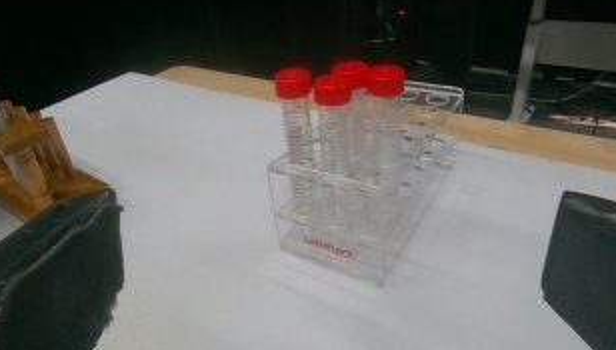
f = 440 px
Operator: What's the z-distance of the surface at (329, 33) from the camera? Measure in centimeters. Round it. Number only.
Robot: 158
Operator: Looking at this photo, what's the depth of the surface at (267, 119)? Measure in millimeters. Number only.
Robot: 497
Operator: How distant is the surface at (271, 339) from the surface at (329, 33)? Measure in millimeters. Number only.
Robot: 1467
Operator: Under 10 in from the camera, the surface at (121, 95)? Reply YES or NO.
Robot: NO
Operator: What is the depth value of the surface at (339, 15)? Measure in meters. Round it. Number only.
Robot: 1.53
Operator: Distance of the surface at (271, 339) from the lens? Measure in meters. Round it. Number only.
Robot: 0.25
